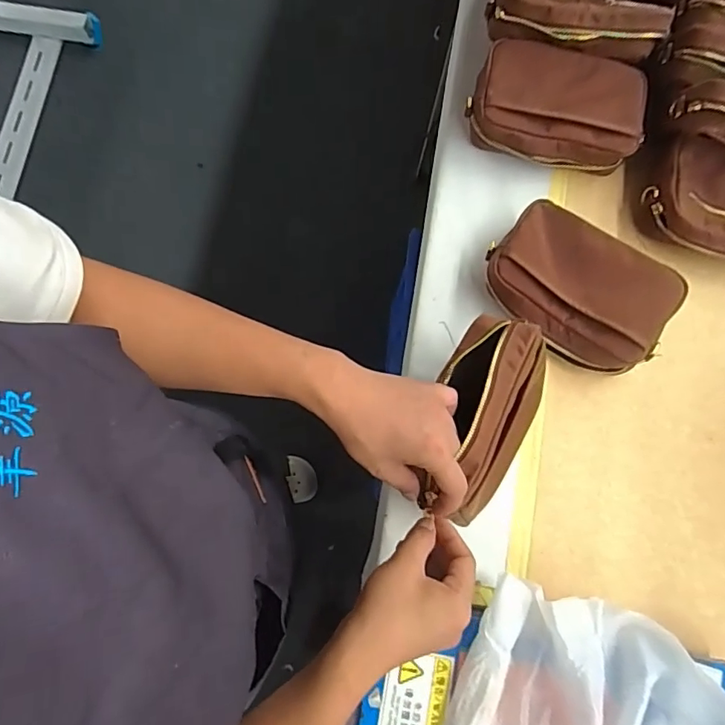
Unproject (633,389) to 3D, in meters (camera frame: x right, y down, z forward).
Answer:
(0.297, 0.030, 0.573)

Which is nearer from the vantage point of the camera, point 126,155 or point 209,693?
point 209,693

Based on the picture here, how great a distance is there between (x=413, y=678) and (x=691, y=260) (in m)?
0.55

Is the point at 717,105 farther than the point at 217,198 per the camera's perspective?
No

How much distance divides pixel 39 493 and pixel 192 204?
69.76 inches

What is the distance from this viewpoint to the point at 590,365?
0.55m

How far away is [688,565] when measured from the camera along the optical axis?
1.750ft

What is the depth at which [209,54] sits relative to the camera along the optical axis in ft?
4.81

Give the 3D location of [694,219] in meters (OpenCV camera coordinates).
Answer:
(0.361, -0.155, 0.570)

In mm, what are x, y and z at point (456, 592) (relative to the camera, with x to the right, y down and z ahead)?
(69, 169, 377)

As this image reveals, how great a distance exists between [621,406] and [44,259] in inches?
21.81

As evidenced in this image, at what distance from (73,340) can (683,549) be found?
59.1 centimetres

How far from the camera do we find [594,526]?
54.2 centimetres

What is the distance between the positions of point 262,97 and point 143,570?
1606 mm

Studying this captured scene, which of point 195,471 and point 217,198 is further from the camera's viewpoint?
point 217,198

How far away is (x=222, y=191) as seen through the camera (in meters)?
1.76

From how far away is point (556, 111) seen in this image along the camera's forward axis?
0.58 meters

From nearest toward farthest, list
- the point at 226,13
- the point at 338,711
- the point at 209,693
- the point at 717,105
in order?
the point at 209,693 → the point at 338,711 → the point at 717,105 → the point at 226,13

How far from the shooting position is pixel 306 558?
124.4 centimetres

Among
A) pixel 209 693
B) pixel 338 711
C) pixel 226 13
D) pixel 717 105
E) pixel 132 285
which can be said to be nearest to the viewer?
pixel 209 693

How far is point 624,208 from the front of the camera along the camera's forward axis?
2.080 ft

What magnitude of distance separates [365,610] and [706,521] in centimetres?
40.0

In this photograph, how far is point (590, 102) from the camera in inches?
23.02
